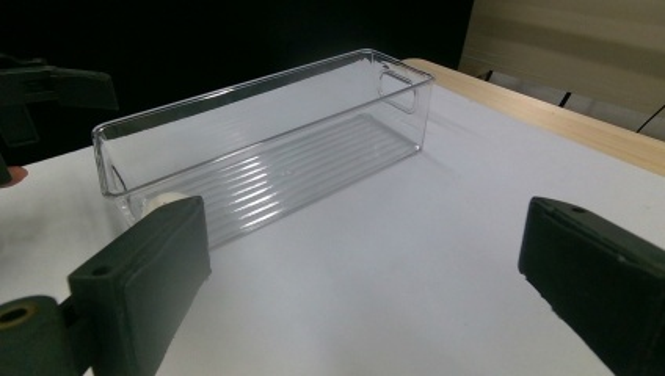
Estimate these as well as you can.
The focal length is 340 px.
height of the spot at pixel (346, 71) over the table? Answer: 5.7 cm
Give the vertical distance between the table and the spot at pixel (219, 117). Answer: 5.2 cm
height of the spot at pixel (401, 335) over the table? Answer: 0.0 cm
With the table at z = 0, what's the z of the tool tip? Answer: 11.3 cm
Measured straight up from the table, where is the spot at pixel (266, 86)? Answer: 6.7 cm
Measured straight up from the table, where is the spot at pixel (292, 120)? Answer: 2.4 cm
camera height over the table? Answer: 19.1 cm
